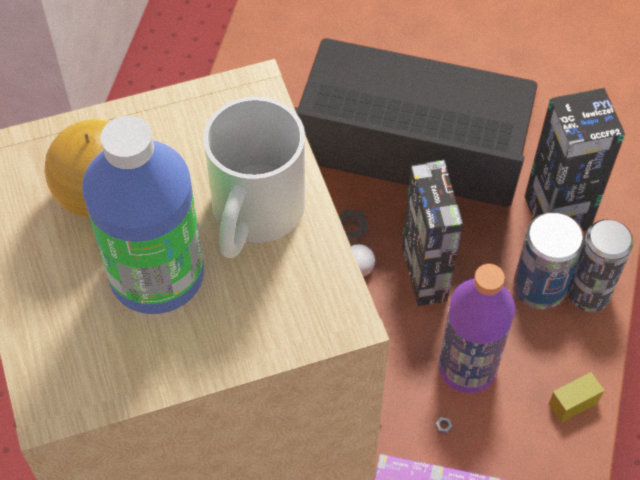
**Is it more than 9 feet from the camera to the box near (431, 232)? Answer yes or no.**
no

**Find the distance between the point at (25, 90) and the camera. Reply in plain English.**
8.2 feet or so.

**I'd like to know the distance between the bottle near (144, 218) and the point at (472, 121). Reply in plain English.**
Around 3.1 feet, point to point.

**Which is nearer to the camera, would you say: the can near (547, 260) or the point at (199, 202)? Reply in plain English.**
Closer: the point at (199, 202)

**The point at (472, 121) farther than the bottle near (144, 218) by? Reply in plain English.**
The point at (472, 121) is 2.9 feet farther back.

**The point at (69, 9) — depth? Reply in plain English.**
Somewhere near 7.9 feet.

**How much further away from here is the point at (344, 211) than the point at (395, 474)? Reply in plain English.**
It's 0.7 feet farther away.

